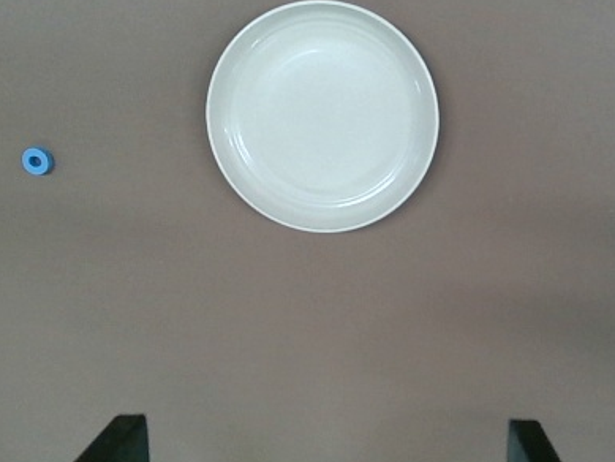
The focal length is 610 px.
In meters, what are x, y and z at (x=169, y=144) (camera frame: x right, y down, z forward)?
(-0.125, -0.080, 0.576)

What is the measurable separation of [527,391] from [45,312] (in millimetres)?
494

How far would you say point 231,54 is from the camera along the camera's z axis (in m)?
0.52

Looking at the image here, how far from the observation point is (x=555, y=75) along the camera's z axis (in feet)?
1.65

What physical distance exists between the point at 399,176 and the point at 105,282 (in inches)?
12.24

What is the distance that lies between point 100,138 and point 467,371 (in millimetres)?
416

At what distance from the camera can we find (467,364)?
0.60m

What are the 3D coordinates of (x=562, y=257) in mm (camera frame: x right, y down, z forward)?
(238, 25, 553)

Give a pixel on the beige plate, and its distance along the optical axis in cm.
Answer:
(324, 116), 54.1 cm

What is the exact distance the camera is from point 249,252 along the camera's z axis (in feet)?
1.96

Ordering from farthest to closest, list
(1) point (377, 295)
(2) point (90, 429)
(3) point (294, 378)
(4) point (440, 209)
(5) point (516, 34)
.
(2) point (90, 429) → (3) point (294, 378) → (1) point (377, 295) → (4) point (440, 209) → (5) point (516, 34)

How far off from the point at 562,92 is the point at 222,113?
0.30 metres

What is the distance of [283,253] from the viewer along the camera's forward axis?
593 millimetres

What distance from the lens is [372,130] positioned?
0.54 metres

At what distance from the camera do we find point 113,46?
55.5 cm

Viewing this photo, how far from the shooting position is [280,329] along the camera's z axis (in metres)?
0.62

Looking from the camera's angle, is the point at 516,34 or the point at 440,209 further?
the point at 440,209

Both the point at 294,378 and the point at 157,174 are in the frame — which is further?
the point at 294,378
